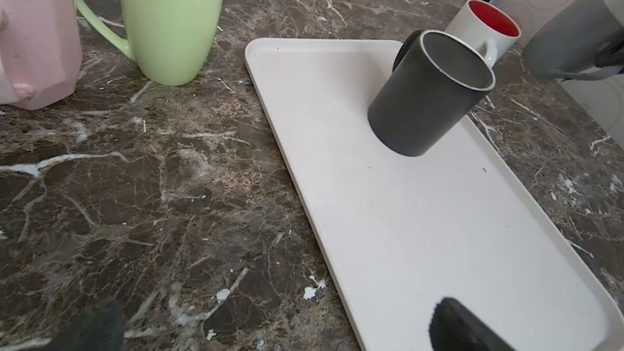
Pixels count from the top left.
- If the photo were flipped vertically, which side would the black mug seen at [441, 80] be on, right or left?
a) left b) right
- b
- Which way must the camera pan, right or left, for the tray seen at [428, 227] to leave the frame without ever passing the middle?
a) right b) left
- b
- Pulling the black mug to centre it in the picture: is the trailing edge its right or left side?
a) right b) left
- a
